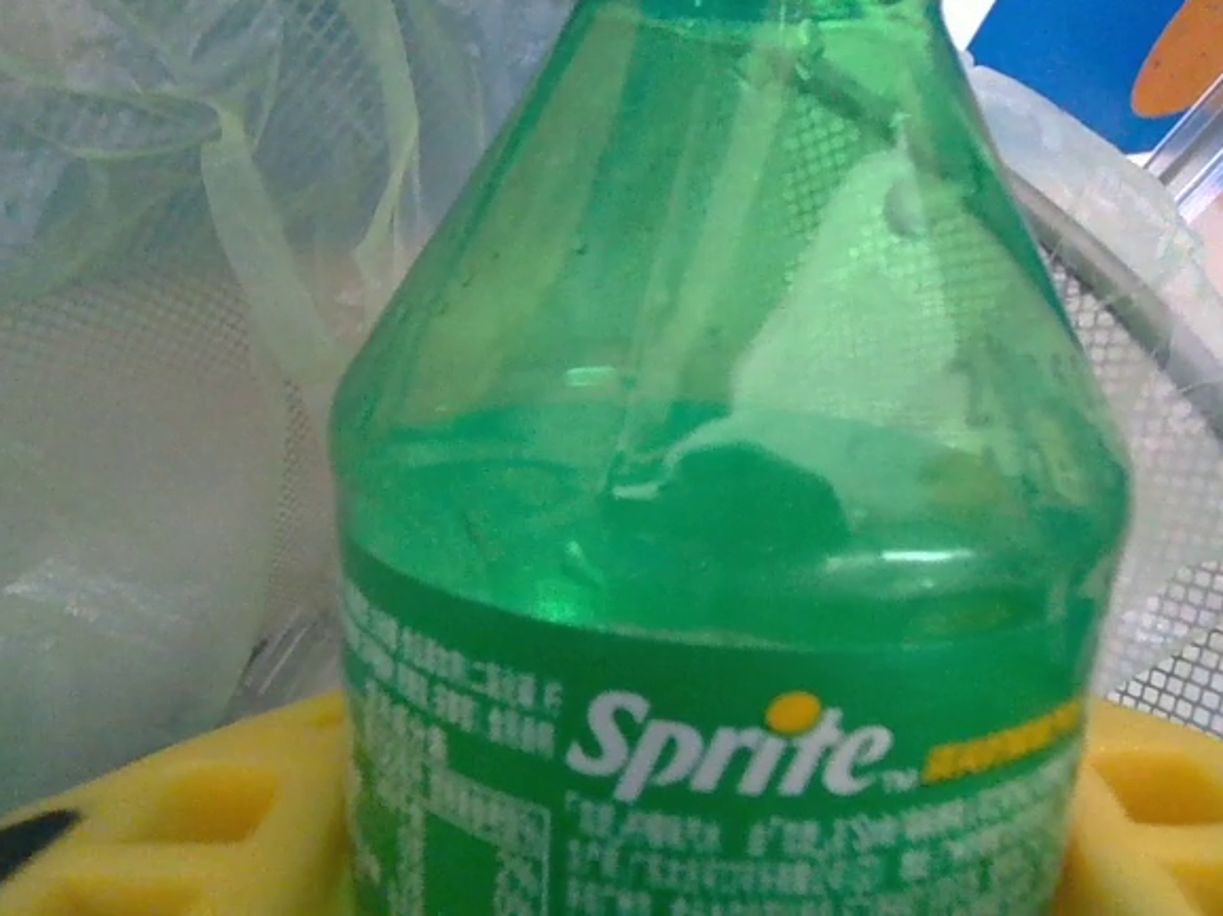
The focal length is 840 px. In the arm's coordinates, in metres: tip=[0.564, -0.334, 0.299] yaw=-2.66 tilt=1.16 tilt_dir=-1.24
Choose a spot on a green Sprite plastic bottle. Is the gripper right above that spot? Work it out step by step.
Green Sprite plastic bottle: pixel (718, 432)
Where the gripper would land: (690, 716)
Error right in the image ≈ -0.015 m (measured parallel to the ground, though from here the point appears right of the landing spot)
Error up in the image ≈ 0.000 m
Image right, in the arm's axes = (cos(yaw), sin(yaw)) = (cos(-2.66), sin(-2.66)) = (-0.886, -0.463)
Image up, in the arm's axes = (-sin(yaw), cos(yaw)) = (0.463, -0.886)
Move = error right * image right + error up * image up = -0.015 * (-0.886, -0.463) + 0.000 * (0.463, -0.886) = (0.013, 0.007) m
New position = tip + move = (0.564, -0.334) + (0.013, 0.007) = (0.577, -0.327) m
Distance to move = sqrt(0.013^2 + 0.007^2) = 0.015 m
Lined up (within 0.02 m)? 0.015 < 0.02, so yes
